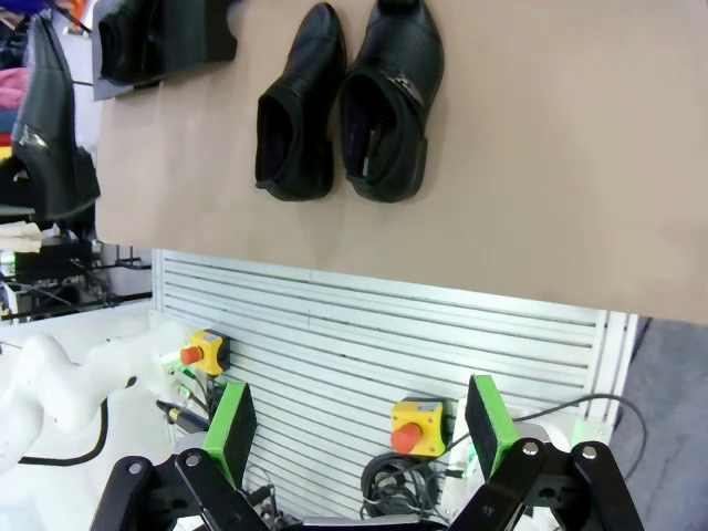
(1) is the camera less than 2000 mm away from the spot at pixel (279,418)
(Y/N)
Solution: Y
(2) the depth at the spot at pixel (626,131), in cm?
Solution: ~32.3 cm
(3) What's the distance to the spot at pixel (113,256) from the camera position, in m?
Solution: ~2.510 m
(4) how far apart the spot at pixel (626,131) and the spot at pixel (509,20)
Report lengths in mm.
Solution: ~176 mm
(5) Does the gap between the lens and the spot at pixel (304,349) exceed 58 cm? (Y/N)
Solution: Y
